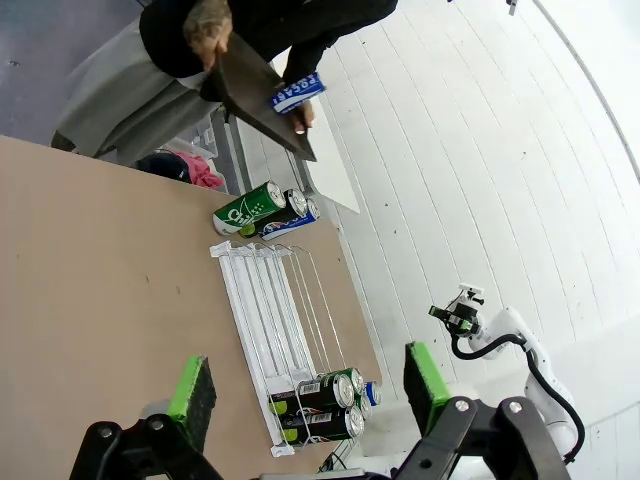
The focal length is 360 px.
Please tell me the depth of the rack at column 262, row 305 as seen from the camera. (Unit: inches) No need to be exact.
26
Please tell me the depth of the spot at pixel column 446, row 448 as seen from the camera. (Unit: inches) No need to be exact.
3
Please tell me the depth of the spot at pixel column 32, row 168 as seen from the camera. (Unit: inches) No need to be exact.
13
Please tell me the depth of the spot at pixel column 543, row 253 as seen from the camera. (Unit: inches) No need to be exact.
71
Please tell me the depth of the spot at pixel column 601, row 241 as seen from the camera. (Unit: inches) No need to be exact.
65
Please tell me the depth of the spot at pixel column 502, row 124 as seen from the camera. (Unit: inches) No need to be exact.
76
